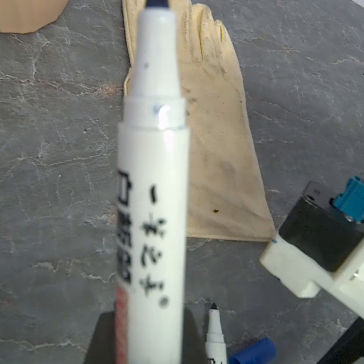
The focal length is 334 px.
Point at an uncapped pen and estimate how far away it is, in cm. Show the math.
Location: (154, 169)
Opposite edges: (117, 212), (187, 214)
Size in pixels = sqrt((187 - 117)^2 + (214 - 212)^2) = 70 px
Physical size ≈ 1.2 cm
Depth = focal length * physical size / size in pixels = 334 * 1.2 / 70 = 5.7 cm
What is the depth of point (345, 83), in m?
0.459
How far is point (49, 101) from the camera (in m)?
0.256
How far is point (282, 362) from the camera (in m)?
0.249
